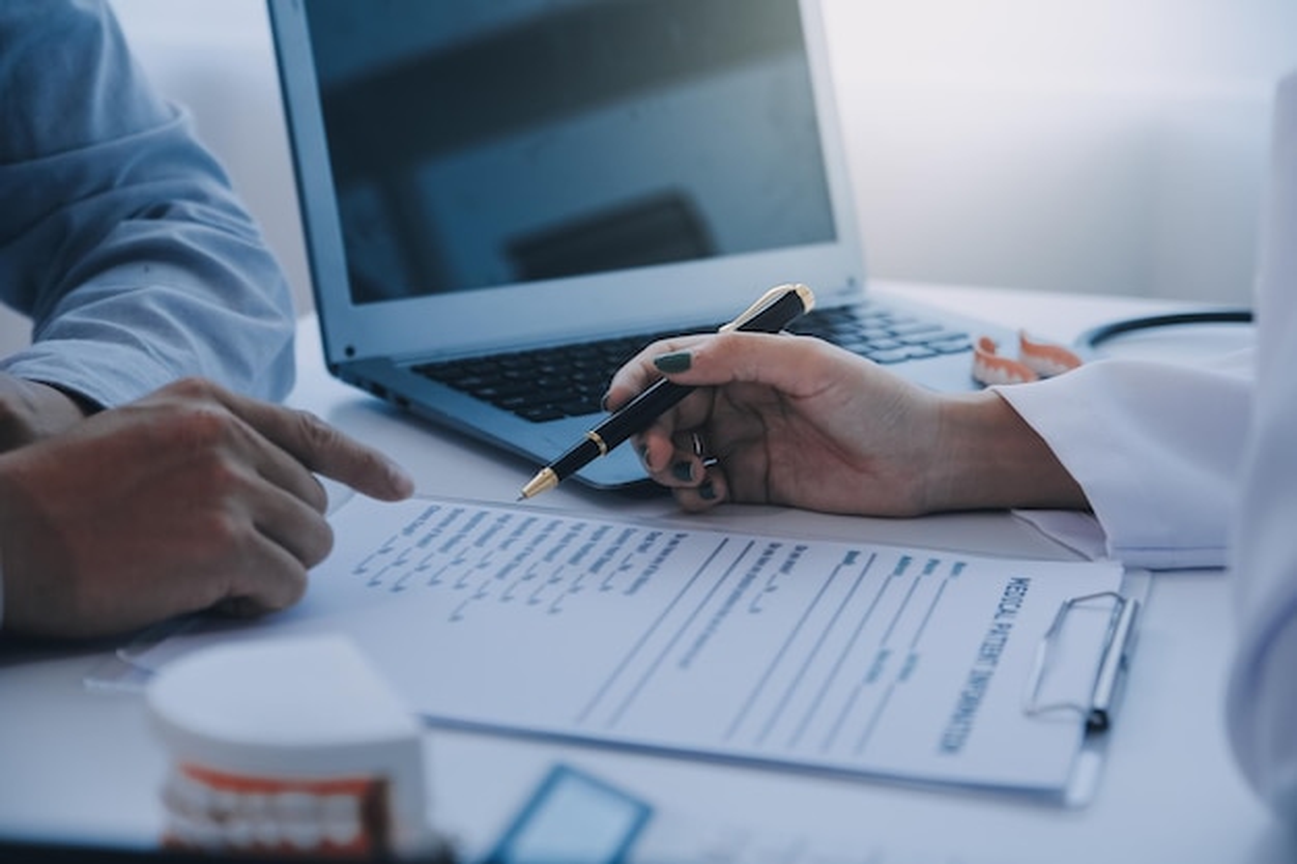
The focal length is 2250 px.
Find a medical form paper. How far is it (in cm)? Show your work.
Position in the image: (707, 637)
Edge pixels: (143, 653), (1088, 686)
Apparent size = √((1088 − 143)² + (686 − 653)²) = 946 px
Real size ≈ 27.7 cm
Distance from the camera = focal length × real size ÷ apparent size = 2250 × 27.7 ÷ 946 = 65.9 cm
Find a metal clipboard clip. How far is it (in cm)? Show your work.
Position in the image: (1101, 672)
Edge pixels: (1063, 709), (1119, 593)
Apparent size = √((1119 − 1063)² + (709 − 593)²) = 129 px
Real size ≈ 3.7 cm
Distance from the camera = focal length × real size ÷ apparent size = 2250 × 3.7 ÷ 129 = 64.5 cm
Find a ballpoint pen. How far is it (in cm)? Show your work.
Position in the image: (666, 390)
Edge pixels: (519, 498), (809, 289)
Apparent size = √((809 − 519)² + (498 − 289)²) = 357 px
Real size ≈ 12.2 cm
Distance from the camera = focal length × real size ÷ apparent size = 2250 × 12.2 ÷ 357 = 76.9 cm
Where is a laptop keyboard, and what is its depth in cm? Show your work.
Position in the image: (599, 359)
Edge pixels: (417, 371), (964, 334)
Apparent size = √((964 − 417)² + (371 − 334)²) = 548 px
Real size ≈ 21.9 cm
Distance from the camera = focal length × real size ÷ apparent size = 2250 × 21.9 ÷ 548 = 89.9 cm
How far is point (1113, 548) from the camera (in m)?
0.73
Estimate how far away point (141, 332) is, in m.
0.83
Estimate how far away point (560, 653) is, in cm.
65.0
